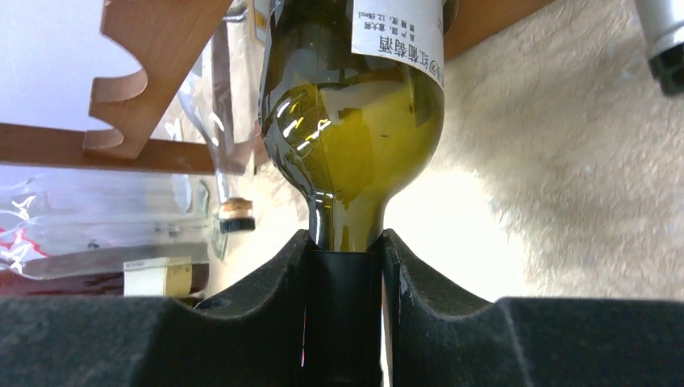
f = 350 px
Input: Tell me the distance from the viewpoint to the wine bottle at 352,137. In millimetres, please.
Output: Depth: 113 mm.
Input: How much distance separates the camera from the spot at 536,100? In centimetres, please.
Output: Approximately 15.4 cm.
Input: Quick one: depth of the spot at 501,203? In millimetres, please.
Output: It's about 167 mm away.
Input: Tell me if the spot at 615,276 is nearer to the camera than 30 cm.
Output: Yep
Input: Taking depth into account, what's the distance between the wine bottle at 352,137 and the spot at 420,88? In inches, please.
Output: roughly 1.1 in
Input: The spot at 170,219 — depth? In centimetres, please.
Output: The camera is 46.8 cm from the spot at 170,219.
